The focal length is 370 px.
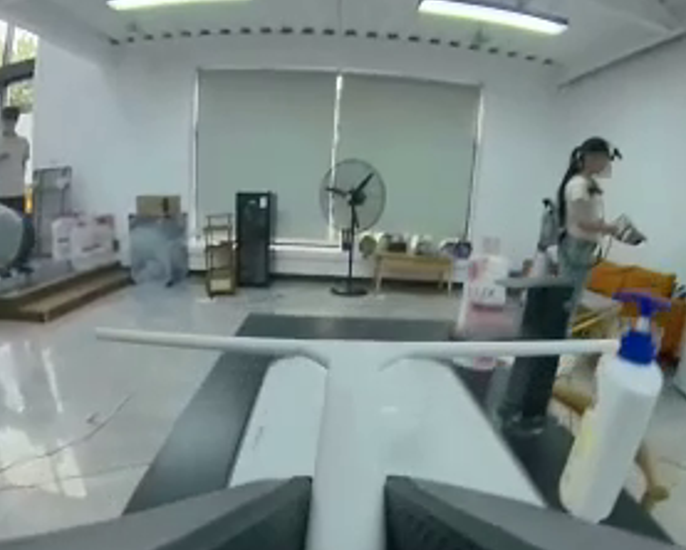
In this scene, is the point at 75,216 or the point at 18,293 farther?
the point at 75,216

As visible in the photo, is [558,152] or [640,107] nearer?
[640,107]

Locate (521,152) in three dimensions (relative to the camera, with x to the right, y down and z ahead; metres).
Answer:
(2.081, -1.468, 4.068)

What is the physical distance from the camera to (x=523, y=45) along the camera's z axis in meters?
3.48

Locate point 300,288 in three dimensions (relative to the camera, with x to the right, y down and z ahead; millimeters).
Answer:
(-458, 145, 4041)

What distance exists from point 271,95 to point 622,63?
144.87 inches

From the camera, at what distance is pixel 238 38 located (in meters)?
3.90

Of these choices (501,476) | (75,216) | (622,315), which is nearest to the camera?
(501,476)

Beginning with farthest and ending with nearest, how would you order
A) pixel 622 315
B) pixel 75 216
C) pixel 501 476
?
pixel 75 216 → pixel 622 315 → pixel 501 476

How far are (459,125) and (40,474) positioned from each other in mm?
4704

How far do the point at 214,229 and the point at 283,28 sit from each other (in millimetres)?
2303

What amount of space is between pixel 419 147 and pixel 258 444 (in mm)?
4309

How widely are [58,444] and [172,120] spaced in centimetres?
386.6

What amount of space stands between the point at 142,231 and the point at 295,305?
193.0 centimetres

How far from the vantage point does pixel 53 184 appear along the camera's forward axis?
153.82 inches

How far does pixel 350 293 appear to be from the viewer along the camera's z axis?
391.6 cm

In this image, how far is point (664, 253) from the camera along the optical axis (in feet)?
7.99

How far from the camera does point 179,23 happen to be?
345.5 cm

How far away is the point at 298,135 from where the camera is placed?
13.751 feet

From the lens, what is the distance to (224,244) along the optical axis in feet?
12.72

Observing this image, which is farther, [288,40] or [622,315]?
[288,40]

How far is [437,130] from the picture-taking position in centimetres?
417.8

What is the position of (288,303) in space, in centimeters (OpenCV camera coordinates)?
(-51.0, 26.3, 346.8)
